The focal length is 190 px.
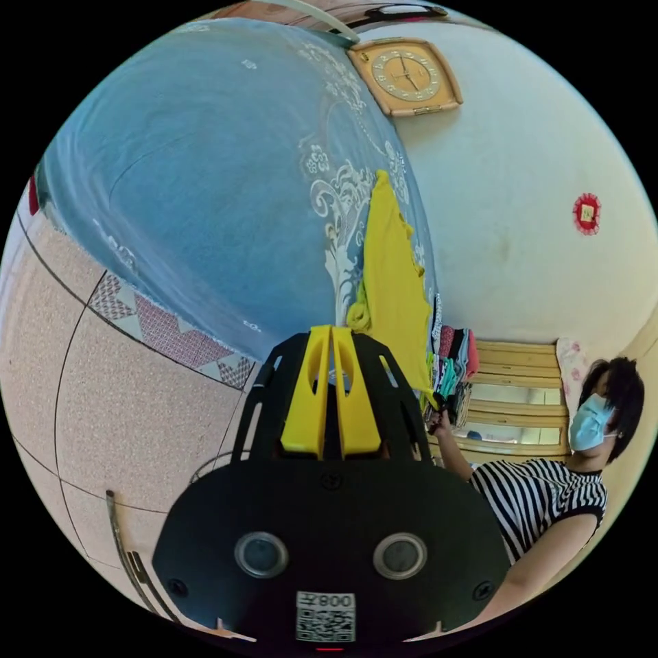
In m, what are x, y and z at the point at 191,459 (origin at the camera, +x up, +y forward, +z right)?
(-0.466, 0.484, -0.501)

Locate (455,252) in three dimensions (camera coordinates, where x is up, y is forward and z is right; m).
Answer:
(0.490, 1.001, 0.799)

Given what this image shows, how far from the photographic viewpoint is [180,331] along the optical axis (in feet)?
1.592

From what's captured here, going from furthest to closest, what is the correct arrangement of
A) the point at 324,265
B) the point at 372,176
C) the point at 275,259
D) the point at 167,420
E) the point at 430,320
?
the point at 430,320
the point at 167,420
the point at 372,176
the point at 324,265
the point at 275,259

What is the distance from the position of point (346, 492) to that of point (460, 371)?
62.82 inches

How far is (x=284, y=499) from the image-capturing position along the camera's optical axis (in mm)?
40

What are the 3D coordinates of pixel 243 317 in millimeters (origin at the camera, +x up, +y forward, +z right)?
(11, 171, -81)

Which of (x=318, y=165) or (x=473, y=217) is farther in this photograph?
(x=473, y=217)

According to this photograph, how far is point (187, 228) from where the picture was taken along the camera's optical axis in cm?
9.3

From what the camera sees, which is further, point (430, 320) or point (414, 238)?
point (430, 320)

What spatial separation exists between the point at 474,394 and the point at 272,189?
2116 mm

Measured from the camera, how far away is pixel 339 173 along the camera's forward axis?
222 millimetres

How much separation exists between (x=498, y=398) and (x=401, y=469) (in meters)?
2.103

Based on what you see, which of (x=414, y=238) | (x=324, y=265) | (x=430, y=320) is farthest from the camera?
(x=430, y=320)

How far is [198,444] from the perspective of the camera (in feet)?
1.699

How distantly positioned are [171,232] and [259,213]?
2.68 inches

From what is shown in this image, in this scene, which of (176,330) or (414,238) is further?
(414,238)

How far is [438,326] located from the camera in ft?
3.574

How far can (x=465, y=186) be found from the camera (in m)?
0.639

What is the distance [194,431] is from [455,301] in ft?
5.996

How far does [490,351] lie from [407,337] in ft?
5.567

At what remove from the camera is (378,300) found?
32.1 centimetres

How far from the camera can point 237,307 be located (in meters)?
0.155
